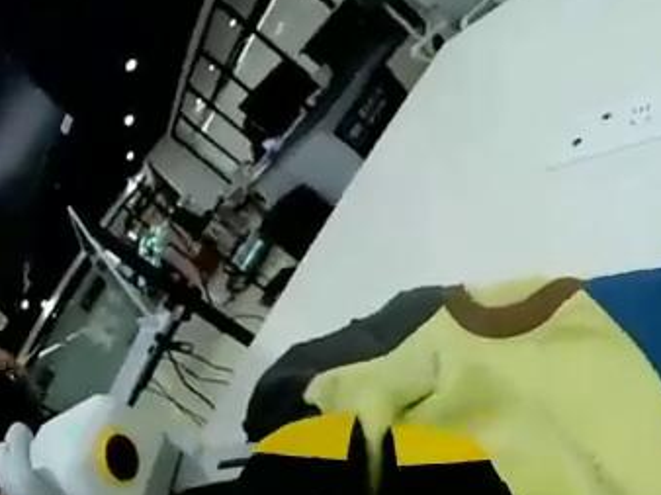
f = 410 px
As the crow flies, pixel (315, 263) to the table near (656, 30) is 54.1 centimetres.
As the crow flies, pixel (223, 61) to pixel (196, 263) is 244.0 centimetres.
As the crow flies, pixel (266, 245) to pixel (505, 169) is 391.0 centimetres.
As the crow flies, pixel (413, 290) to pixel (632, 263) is 18.3 centimetres.
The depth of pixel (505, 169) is 35.1 centimetres.
